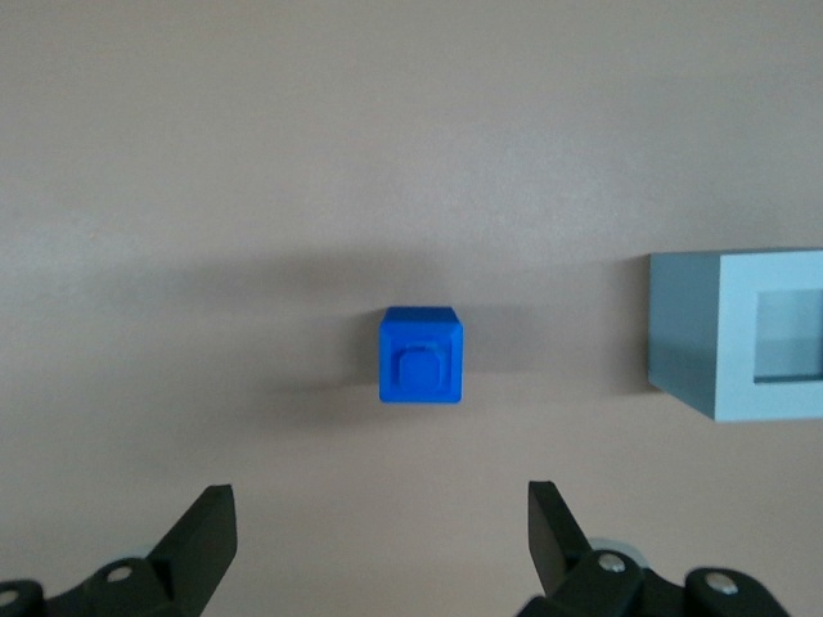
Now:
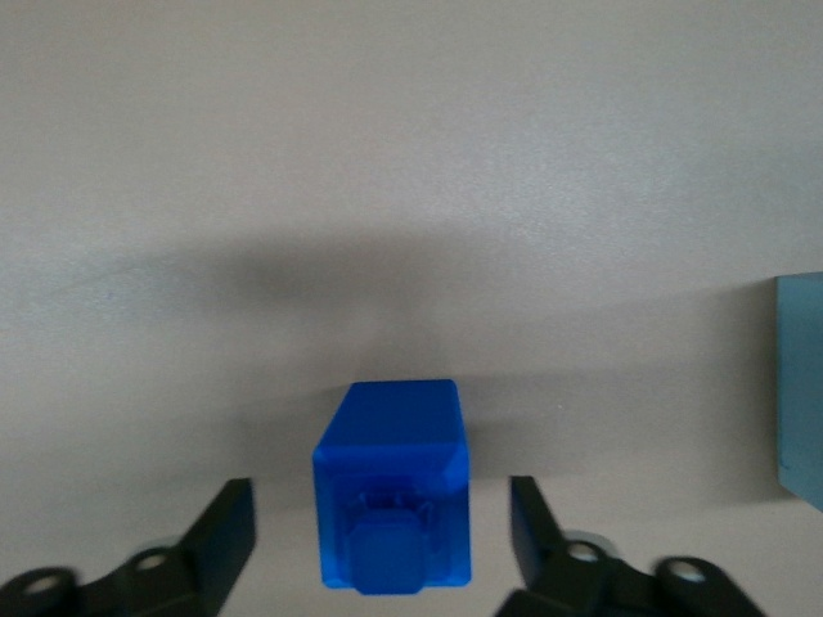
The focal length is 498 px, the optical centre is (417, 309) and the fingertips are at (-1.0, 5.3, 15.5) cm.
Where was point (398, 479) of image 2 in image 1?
[426, 337]
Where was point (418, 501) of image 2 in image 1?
[436, 349]
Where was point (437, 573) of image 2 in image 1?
[444, 390]
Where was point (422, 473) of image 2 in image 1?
[439, 335]
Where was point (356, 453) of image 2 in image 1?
[404, 324]
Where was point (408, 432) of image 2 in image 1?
[429, 319]
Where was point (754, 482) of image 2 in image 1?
[633, 381]
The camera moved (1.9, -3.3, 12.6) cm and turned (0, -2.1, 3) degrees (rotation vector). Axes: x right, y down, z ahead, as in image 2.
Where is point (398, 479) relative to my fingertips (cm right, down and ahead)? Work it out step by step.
Same point in image 1: (426, 337)
Lens distortion: small
Corrected for the turn = (426, 337) rotated by (0, 2.1, -3) degrees = (446, 336)
Disparity in y = 336 - 479 = -143 px
Pixels from centre = 336 - 309 = 27 px
Depth = (focal length × move down - pixels from centre × move ahead) / disparity = (498 × (-3.3) - 27 × 12.6) / (-143) = (-1643.4 - 340.2) / (-143) = -1983.6 / (-143) = 13.9 cm
Right of the camera = (x - centre x) × depth / focal length = (398 - 417) × 13.9 / 498 = -0.5 cm
Down from the camera = (y - centre y) × depth / focal length = (479 - 309) × 13.9 / 498 = 4.7 cm
Offset = (right, down, depth) - fingertips = (-0.5, 4.7, 13.9) - (-1.0, 5.3, 15.5) = (0.5, -0.6, -1.6) cm
Between the fingers? yes
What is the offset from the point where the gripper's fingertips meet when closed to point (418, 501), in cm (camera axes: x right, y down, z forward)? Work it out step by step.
Same point in image 1: (436, 349)
Lens distortion: small
Corrected for the turn = (436, 349) rotated by (0, 2.1, -3) degrees = (456, 348)
Disparity in y = 348 - 501 = -153 px
Pixels from centre = 348 - 309 = 39 px
Depth = (focal length × move down - pixels from centre × move ahead) / disparity = (498 × (-3.3) - 39 × 12.6) / (-153) = (-1643.4 - 491.4) / (-153) = -2134.8 / (-153) = 14.0 cm
Right of the camera = (x - centre x) × depth / focal length = (418 - 417) × 14.0 / 498 = 0.0 cm
Down from the camera = (y - centre y) × depth / focal length = (501 - 309) × 14.0 / 498 = 5.4 cm
Offset = (right, down, depth) - fingertips = (0.0, 5.4, 14.0) - (-1.0, 5.3, 15.5) = (1.0, 0.1, -1.5) cm
Between the fingers? yes
